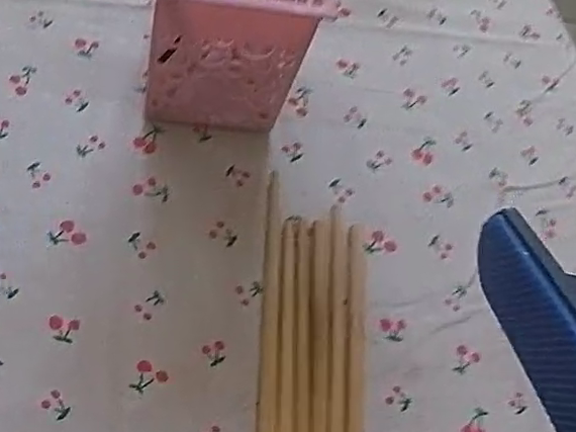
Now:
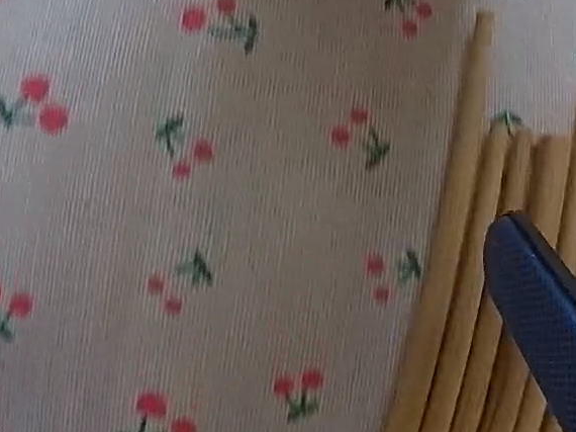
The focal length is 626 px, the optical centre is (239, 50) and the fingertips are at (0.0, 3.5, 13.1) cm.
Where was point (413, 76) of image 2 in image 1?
[244, 204]
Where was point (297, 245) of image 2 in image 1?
[201, 283]
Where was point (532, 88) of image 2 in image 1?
[304, 203]
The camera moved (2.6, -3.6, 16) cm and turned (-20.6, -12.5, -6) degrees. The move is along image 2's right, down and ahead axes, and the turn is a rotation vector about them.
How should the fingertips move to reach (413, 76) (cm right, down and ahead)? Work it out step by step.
In image 1: (244, 204)
Lens distortion: too large to triangulate
Depth ~ 14.1 cm
Right of the camera = (x - centre x) * depth / focal length = (413 - 239) * 14.1 / 626 = 3.9 cm
Down from the camera = (y - centre y) * depth / focal length = (76 - 50) * 14.1 / 626 = 0.6 cm
Offset = (right, down, depth) - fingertips = (3.9, 0.6, 14.1) - (0.0, 3.5, 13.1) = (3.9, -2.9, 1.0) cm
Between the fingers? no
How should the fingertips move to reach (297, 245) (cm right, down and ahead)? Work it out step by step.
In image 1: (201, 283)
Lens distortion: too large to triangulate
Depth ~ 12.9 cm
Right of the camera ~ 1.2 cm
Down from the camera ~ 4.2 cm
Offset = (right, down, depth) - fingertips = (1.2, 4.2, 12.9) - (0.0, 3.5, 13.1) = (1.2, 0.7, -0.2) cm
Between the fingers? yes
